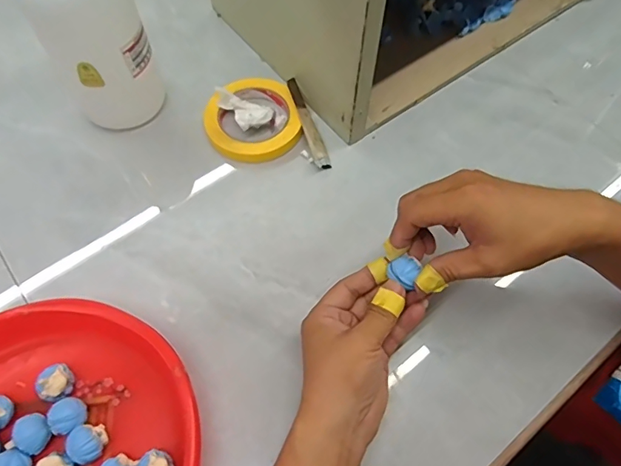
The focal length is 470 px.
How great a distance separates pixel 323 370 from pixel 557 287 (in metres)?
0.26

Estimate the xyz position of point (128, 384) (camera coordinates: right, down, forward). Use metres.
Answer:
(-0.154, 0.128, 0.403)

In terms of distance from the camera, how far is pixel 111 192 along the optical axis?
0.50m

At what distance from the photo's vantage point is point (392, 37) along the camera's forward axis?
0.57 metres

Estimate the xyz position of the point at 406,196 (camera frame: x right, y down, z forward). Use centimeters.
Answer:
(7.8, -3.0, 37.8)

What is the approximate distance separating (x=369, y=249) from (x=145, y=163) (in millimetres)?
257

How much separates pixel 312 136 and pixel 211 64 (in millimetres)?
172

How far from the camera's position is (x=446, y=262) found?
35.9 centimetres

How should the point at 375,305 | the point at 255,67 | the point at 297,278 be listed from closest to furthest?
the point at 375,305 < the point at 297,278 < the point at 255,67

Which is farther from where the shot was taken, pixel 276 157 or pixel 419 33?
pixel 419 33

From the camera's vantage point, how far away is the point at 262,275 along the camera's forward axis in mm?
456

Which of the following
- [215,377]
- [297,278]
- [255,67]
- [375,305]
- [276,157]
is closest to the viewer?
[375,305]

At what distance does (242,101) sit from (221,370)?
0.955 feet

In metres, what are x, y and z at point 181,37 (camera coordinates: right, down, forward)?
(-0.163, -0.245, 0.598)

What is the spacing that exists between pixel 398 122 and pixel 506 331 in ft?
0.84

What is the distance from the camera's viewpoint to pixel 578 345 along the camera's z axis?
428mm

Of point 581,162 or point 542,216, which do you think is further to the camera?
point 581,162

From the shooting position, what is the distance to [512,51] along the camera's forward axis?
0.58 metres

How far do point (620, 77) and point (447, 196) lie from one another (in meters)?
0.40

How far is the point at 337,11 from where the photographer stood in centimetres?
41.0

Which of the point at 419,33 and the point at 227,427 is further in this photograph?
the point at 419,33

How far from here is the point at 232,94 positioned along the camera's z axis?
536 millimetres

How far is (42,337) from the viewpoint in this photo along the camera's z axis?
0.41m
